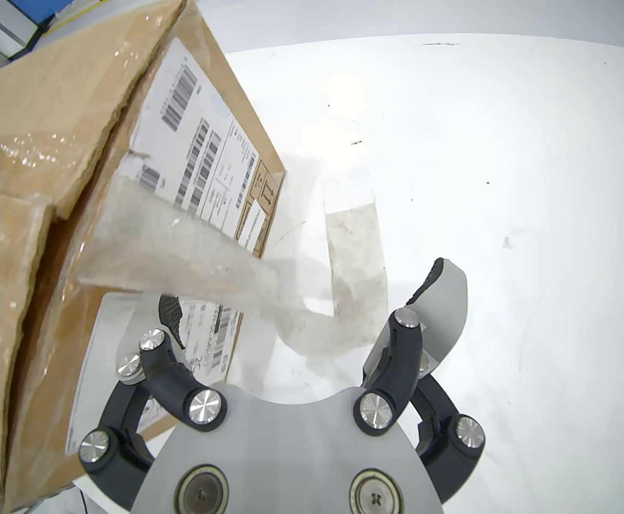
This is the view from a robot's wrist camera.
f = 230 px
[INFO] greater camera distance (the surface at <514, 306>, the surface at <517, 96>): The surface at <517, 96>
[INFO] estimated depth of the surface at <308, 210>: 23.3 centimetres
[INFO] distance the surface at <336, 71> to the surface at <489, 298>: 28.5 centimetres
[INFO] spatial distance the surface at <308, 210> to the surface at <514, 306>: 19.0 centimetres
[INFO] the surface at <332, 99> depth from viewpoint: 25.7 centimetres
